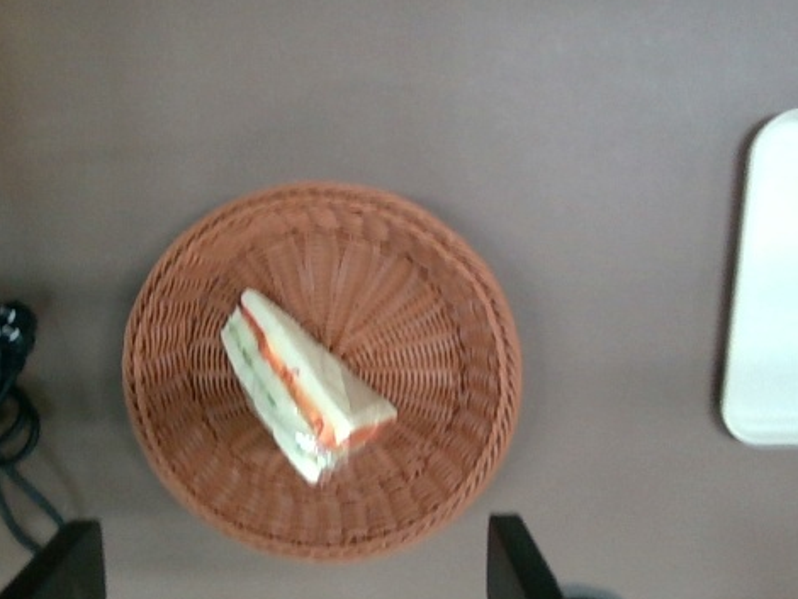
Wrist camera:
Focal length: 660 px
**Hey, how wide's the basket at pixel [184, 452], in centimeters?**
29 centimeters

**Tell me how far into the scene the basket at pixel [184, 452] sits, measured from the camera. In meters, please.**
0.52 meters

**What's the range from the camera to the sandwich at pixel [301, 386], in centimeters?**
44 centimeters

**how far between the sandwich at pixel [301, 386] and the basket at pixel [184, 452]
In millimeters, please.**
143 millimeters

